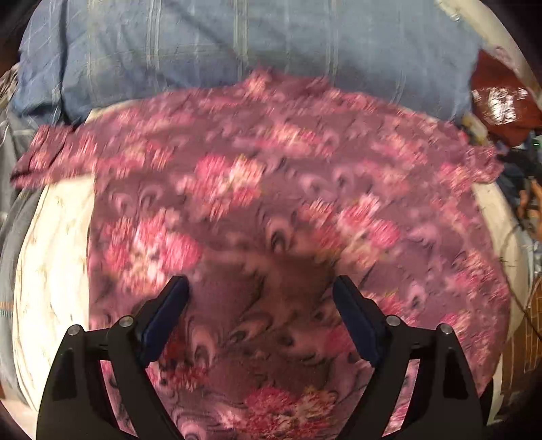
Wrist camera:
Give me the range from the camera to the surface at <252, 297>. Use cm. 10.7 centimeters
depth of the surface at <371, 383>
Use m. 0.041 meters
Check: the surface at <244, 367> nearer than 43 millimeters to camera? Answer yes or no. no
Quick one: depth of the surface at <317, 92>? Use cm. 25.3 centimeters
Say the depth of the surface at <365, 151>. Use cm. 17.3 centimeters
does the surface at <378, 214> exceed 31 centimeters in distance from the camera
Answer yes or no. no
